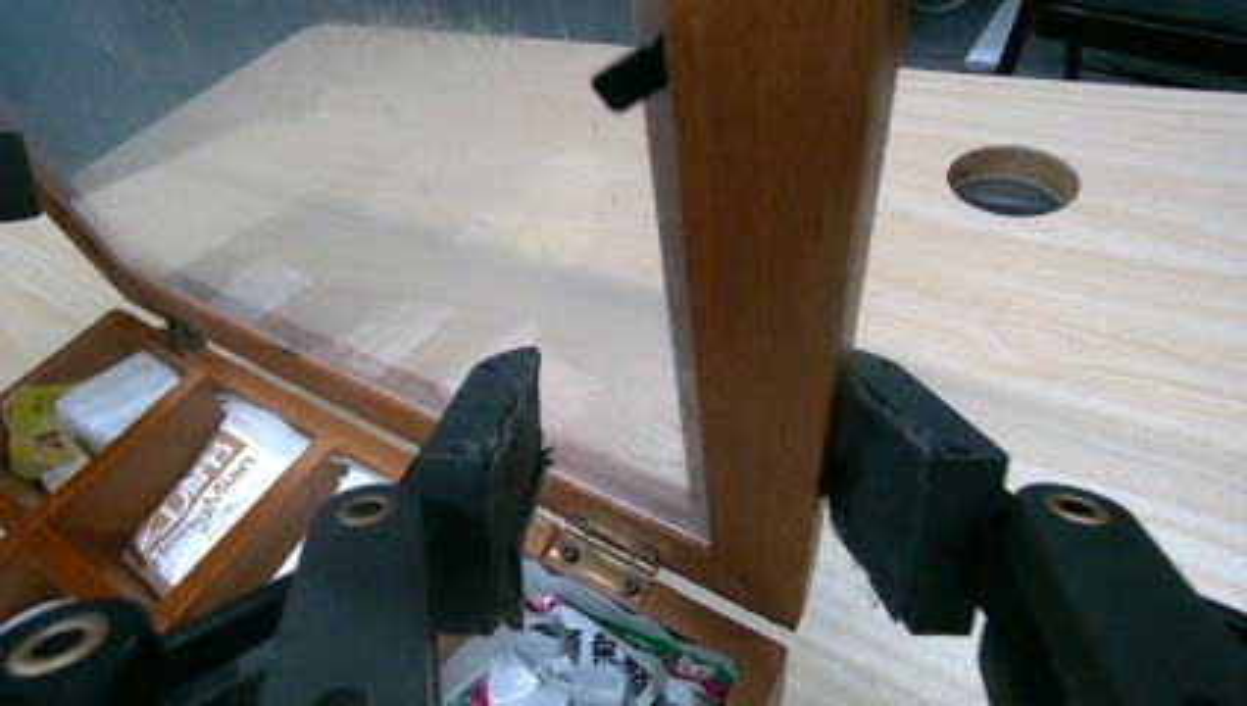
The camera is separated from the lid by 96 millimetres.
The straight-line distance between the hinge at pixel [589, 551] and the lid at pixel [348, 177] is 91 millimetres.
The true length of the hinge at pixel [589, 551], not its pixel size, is 25 millimetres.
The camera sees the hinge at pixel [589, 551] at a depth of 142 millimetres.
